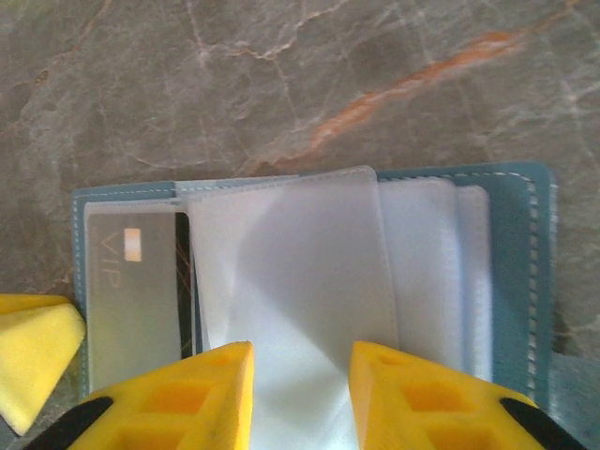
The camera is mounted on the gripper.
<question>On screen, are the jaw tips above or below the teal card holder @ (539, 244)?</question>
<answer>In the picture, the jaw tips are below the teal card holder @ (539, 244).</answer>
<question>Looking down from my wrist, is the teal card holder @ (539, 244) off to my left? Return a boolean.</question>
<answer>false</answer>
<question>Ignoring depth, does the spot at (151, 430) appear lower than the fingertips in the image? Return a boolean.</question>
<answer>True.</answer>
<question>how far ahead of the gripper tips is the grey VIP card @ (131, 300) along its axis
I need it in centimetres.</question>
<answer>Around 3cm to go.</answer>
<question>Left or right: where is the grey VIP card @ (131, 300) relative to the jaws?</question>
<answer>Hmm, left.</answer>
